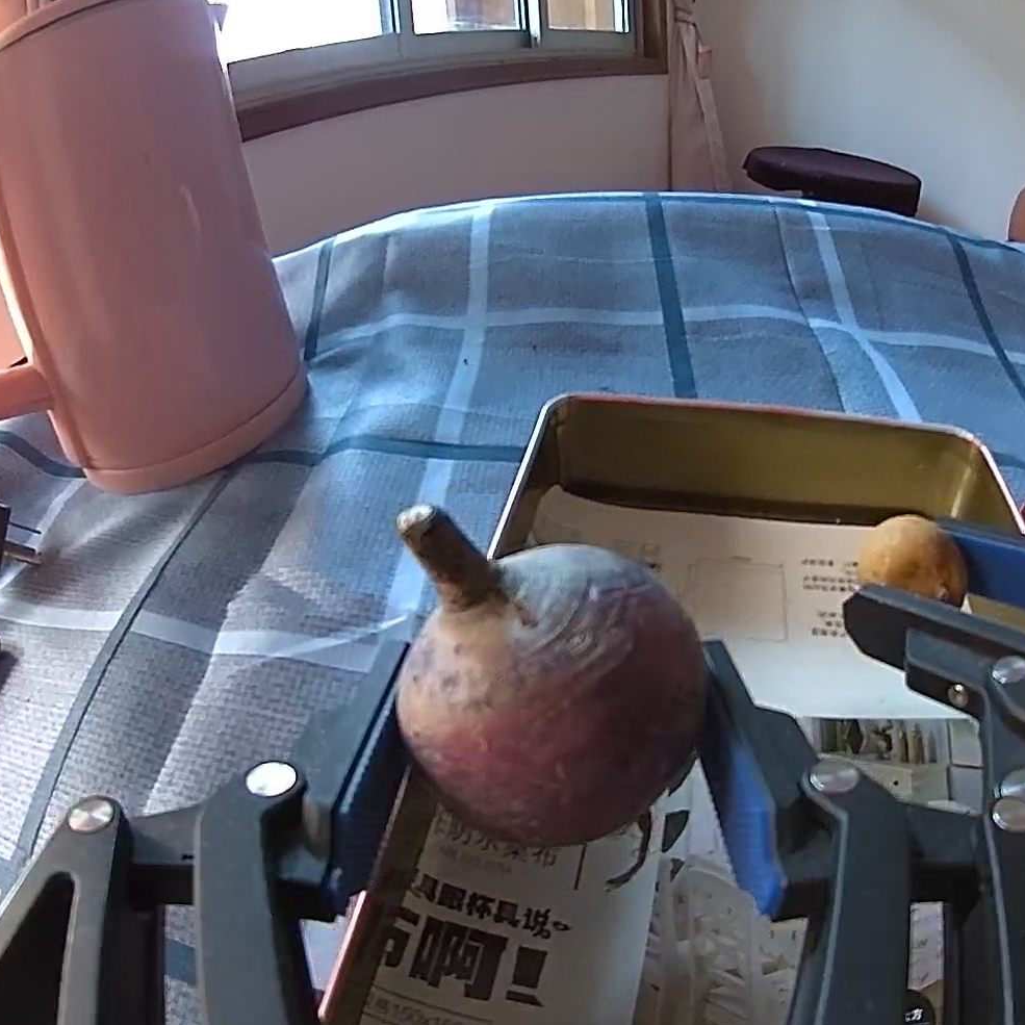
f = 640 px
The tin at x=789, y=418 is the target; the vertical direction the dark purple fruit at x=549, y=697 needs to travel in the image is up.
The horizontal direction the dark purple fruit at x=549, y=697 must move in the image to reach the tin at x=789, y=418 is right.
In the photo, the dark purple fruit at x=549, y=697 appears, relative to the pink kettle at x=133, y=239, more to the right.
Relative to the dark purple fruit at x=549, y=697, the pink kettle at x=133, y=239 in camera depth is farther.
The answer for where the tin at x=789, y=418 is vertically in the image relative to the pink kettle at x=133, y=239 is down.
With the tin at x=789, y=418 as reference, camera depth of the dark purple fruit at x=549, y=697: closer.
